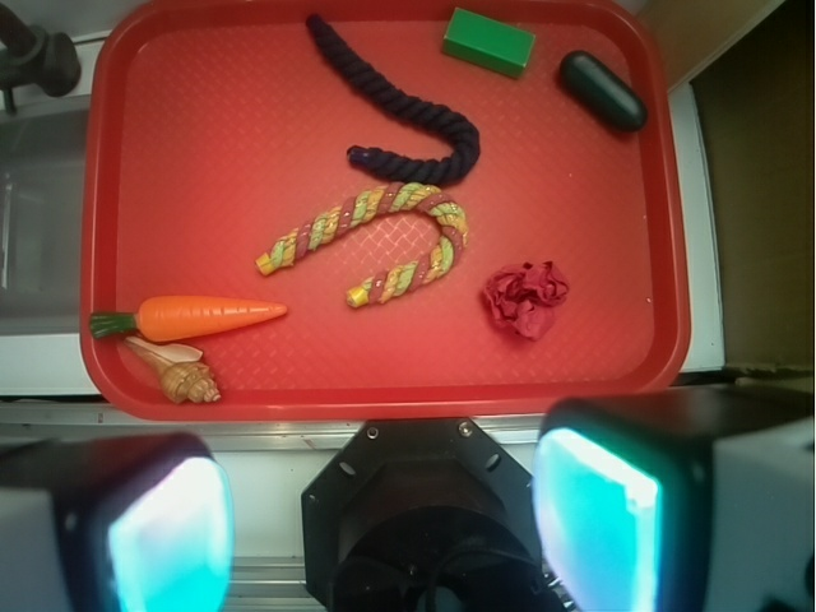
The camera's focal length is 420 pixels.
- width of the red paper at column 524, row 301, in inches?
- 2.0 in
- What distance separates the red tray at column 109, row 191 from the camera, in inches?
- 11.8 in
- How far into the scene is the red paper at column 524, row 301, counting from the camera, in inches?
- 11.7 in
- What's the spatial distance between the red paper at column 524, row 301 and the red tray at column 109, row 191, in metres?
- 0.314 m
